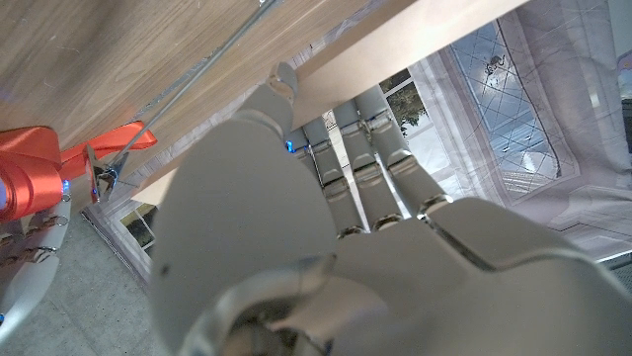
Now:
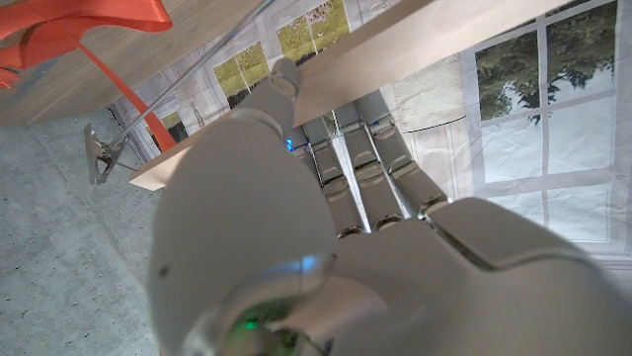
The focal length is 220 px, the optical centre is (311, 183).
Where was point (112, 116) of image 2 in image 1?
[83, 218]
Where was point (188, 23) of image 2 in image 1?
[162, 134]
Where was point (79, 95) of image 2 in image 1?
hidden
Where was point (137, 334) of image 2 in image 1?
out of view
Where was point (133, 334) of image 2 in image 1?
out of view
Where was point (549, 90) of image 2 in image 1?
[402, 130]
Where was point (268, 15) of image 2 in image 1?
[219, 117]
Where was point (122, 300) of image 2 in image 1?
out of view
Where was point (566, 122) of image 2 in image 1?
[417, 145]
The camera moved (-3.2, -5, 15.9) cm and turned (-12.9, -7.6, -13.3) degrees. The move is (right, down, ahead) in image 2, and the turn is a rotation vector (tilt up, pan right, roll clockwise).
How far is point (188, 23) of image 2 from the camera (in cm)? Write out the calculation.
Match in image 1: (162, 134)
Lens distortion: small, but non-square pixels can throw off triangulation
Depth by eye ≈ 40.7 cm
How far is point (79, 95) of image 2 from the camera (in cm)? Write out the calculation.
Match in image 1: hidden, so can't triangulate
Depth by eye ≈ 54.6 cm
